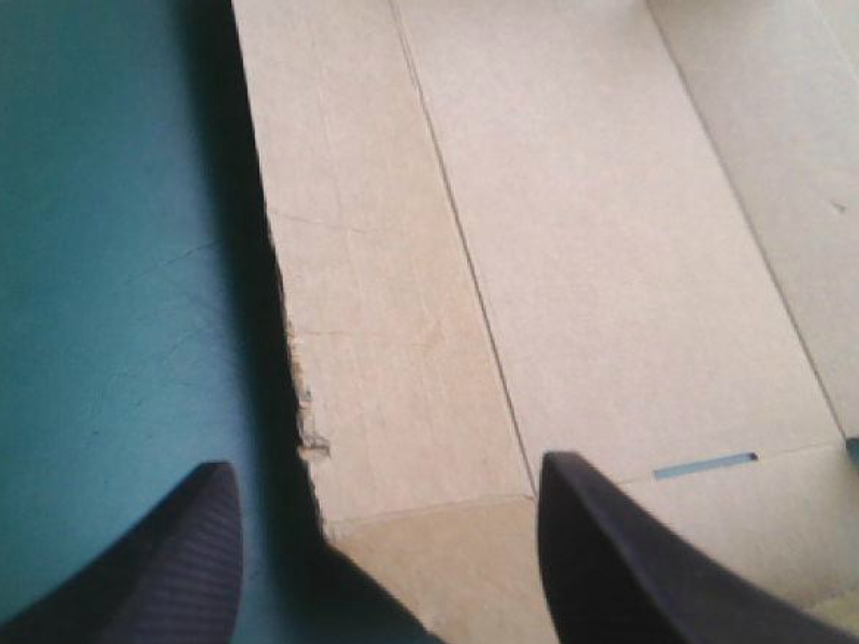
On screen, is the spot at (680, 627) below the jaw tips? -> Yes.
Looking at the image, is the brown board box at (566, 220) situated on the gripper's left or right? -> Right.
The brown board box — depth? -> 33.9 cm.
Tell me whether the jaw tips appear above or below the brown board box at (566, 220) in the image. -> Below.
